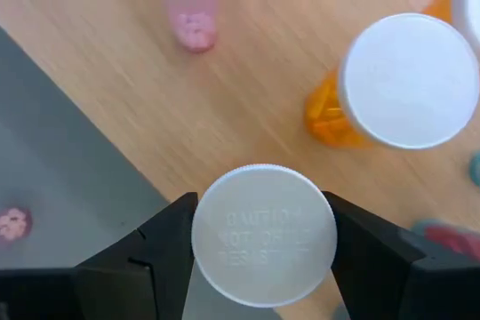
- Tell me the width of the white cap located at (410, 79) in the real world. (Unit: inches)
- 1.7 in or so.
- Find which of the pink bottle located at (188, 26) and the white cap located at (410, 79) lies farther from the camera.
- The pink bottle, by depth.
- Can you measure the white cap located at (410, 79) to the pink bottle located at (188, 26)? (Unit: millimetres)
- About 108 mm apart.
